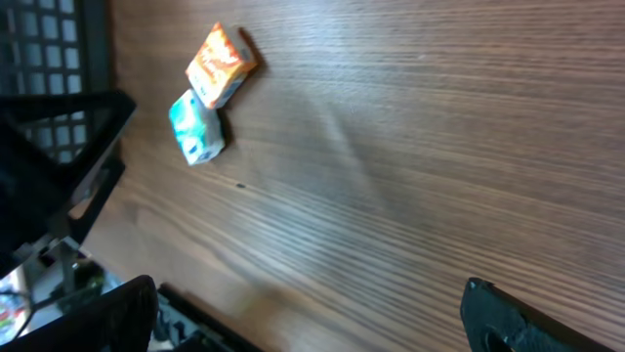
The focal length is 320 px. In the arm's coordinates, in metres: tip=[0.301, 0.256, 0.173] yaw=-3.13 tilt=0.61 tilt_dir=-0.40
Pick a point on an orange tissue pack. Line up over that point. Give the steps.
Orange tissue pack: at (222, 64)
Where the gripper would land: (437, 182)
Error right in the picture ≈ -0.201 m
Error up in the picture ≈ 0.098 m
Picture right, in the arm's axes = (cos(yaw), sin(yaw)) = (cos(-3.13), sin(-3.13)) = (-1.000, -0.012)
Picture up, in the arm's axes = (-sin(yaw), cos(yaw)) = (0.012, -1.000)
Move = error right * picture right + error up * picture up = -0.201 * (-1.000, -0.012) + 0.098 * (0.012, -1.000) = (0.202, -0.096) m
New position = tip + move = (0.301, 0.256) + (0.202, -0.096) = (0.503, 0.160) m
Distance to move = sqrt(0.202^2 + (-0.096)^2) = 0.224 m
Lined up before the move (within 0.02 m)? 0.224 >= 0.02, so no
